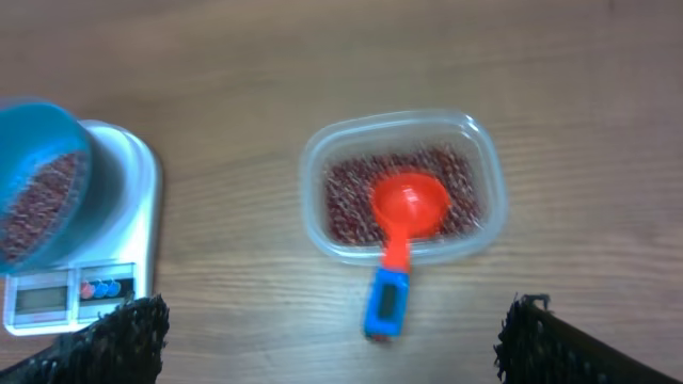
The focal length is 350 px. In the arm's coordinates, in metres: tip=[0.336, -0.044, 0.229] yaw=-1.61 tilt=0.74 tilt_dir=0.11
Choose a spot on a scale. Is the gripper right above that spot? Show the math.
Scale: pixel (60, 297)
Where the gripper would land: (367, 307)
Gap right in the picture ≈ -0.320 m
Gap up in the picture ≈ 0.002 m
Picture right, in the arm's axes = (cos(yaw), sin(yaw)) = (cos(-1.61), sin(-1.61)) = (-0.039, -0.999)
Picture up, in the arm's axes = (-sin(yaw), cos(yaw)) = (0.999, -0.039)
Move = gap right · picture right + gap up · picture up = -0.320 · (-0.039, -0.999) + 0.002 · (0.999, -0.039) = (0.014, 0.320) m
New position = tip + move = (0.336, -0.044) + (0.014, 0.320) = (0.350, 0.276) m
Distance to move = √(0.014² + 0.320²) = 0.320 m
Lined up (within 0.02 m)? 0.320 ≥ 0.02, so no
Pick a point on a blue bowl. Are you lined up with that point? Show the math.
Blue bowl: pixel (44, 133)
Where the gripper would land: (367, 307)
Gap right in the picture ≈ -0.348 m
Gap up in the picture ≈ 0.170 m
Picture right, in the arm's axes = (cos(yaw), sin(yaw)) = (cos(-1.61), sin(-1.61)) = (-0.039, -0.999)
Picture up, in the arm's axes = (-sin(yaw), cos(yaw)) = (0.999, -0.039)
Move = gap right · picture right + gap up · picture up = -0.348 · (-0.039, -0.999) + 0.170 · (0.999, -0.039) = (0.183, 0.341) m
New position = tip + move = (0.336, -0.044) + (0.183, 0.341) = (0.519, 0.297) m
Distance to move = √(0.183² + 0.341²) = 0.387 m
Lined up (within 0.02 m)? 0.387 ≥ 0.02, so no
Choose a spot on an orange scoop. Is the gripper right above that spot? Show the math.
Orange scoop: pixel (409, 198)
Where the gripper would land: (367, 307)
Gap right in the picture ≈ 0.035 m
Gap up in the picture ≈ 0.094 m
Picture right, in the arm's axes = (cos(yaw), sin(yaw)) = (cos(-1.61), sin(-1.61)) = (-0.039, -0.999)
Picture up, in the arm's axes = (-sin(yaw), cos(yaw)) = (0.999, -0.039)
Move = gap right · picture right + gap up · picture up = 0.035 · (-0.039, -0.999) + 0.094 · (0.999, -0.039) = (0.093, -0.039) m
New position = tip + move = (0.336, -0.044) + (0.093, -0.039) = (0.429, -0.083) m
Distance to move = √(0.093² + (-0.039)²) = 0.101 m
Lined up (within 0.02 m)? 0.101 ≥ 0.02, so no
